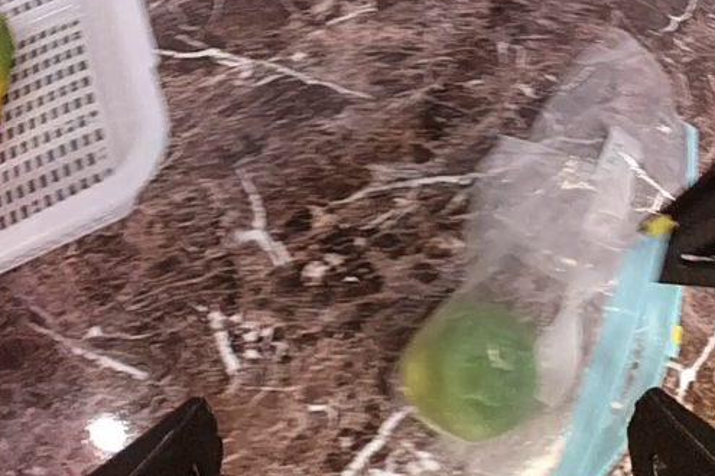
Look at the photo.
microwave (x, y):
not in frame
in-plane offset from the tool axis to the white basket at 67,107:
24.9 centimeters to the left; 0.8 centimeters up
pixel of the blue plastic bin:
not in this picture
